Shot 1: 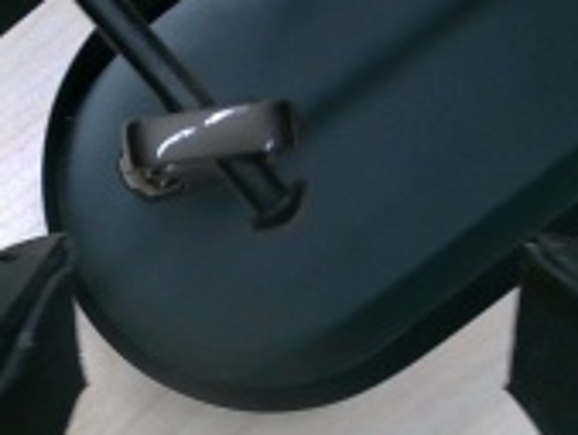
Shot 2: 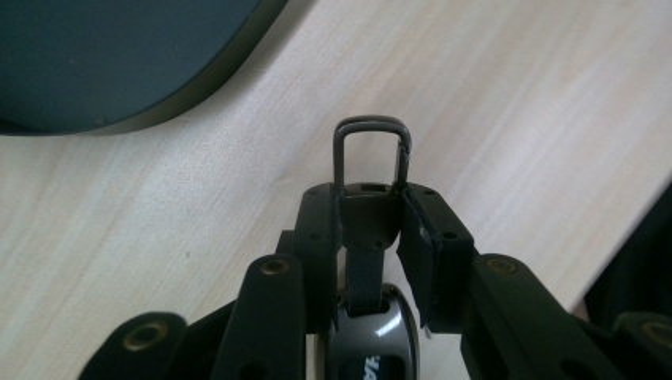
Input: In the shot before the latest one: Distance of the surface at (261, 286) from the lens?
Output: 27 cm.
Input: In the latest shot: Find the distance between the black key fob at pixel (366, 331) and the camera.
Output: 11 cm.
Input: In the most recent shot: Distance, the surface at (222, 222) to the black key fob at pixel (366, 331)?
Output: 7 cm.
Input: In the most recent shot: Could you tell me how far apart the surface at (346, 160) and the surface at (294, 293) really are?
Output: 9 cm.
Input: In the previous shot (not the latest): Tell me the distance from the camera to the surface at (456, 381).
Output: 28 cm.
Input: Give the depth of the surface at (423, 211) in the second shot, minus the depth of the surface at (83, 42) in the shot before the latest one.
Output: -16 cm.
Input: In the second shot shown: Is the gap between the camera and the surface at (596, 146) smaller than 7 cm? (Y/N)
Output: N.
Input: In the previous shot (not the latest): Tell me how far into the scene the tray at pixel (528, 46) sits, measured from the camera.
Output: 28 cm.
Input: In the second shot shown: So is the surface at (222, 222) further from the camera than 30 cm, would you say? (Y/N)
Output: N.
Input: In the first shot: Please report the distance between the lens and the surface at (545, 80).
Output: 28 cm.
